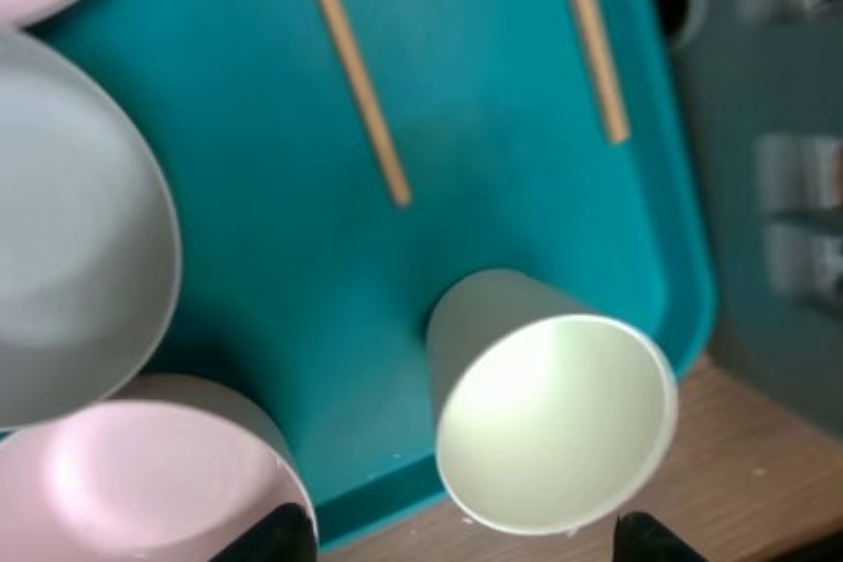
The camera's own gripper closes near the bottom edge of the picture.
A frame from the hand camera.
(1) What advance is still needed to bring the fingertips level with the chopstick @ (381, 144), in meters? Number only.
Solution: 0.164
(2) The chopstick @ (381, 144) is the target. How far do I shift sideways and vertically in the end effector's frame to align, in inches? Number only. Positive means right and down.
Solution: [-1.2, -1.1]
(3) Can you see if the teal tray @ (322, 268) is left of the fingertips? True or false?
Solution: True.
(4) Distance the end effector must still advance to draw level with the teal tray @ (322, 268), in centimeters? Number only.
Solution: 15.8
